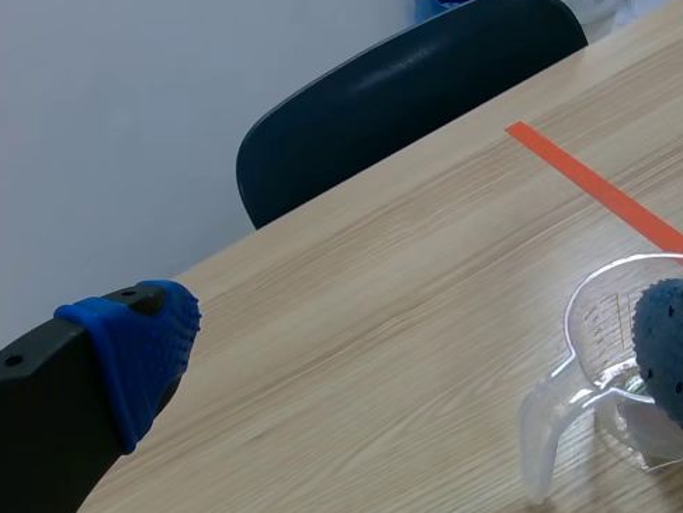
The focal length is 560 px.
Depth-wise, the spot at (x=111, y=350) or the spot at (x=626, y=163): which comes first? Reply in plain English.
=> The closer one is the spot at (x=111, y=350).
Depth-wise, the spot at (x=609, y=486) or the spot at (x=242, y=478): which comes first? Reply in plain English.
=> The closer one is the spot at (x=609, y=486).
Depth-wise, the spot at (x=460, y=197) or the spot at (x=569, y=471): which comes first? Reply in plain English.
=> The closer one is the spot at (x=569, y=471).
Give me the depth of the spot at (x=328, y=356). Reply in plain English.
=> 45.3cm, roughly.
